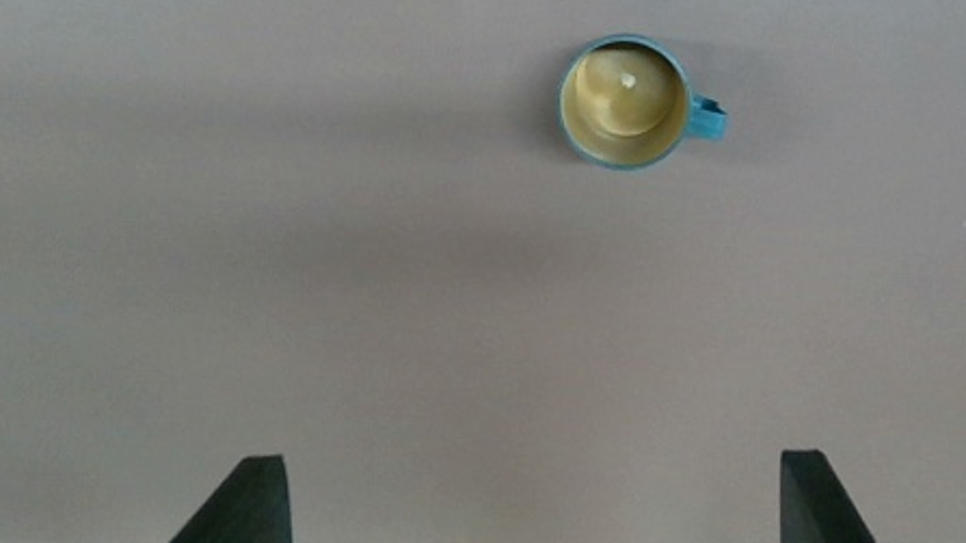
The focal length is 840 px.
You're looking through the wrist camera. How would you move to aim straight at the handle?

right: 9.6 centimetres, then up: 4.2 centimetres

